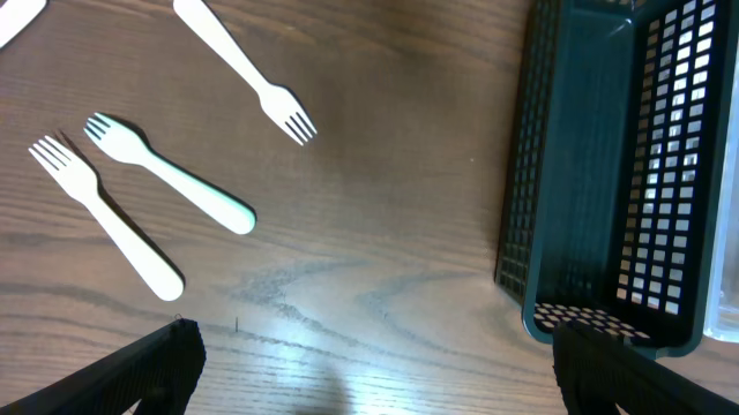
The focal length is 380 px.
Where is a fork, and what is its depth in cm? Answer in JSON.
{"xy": [75, 176], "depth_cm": 30.2}
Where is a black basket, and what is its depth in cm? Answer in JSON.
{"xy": [619, 142], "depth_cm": 33.9}
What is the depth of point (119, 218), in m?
0.306
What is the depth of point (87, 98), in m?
0.305
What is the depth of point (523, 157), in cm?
30.1
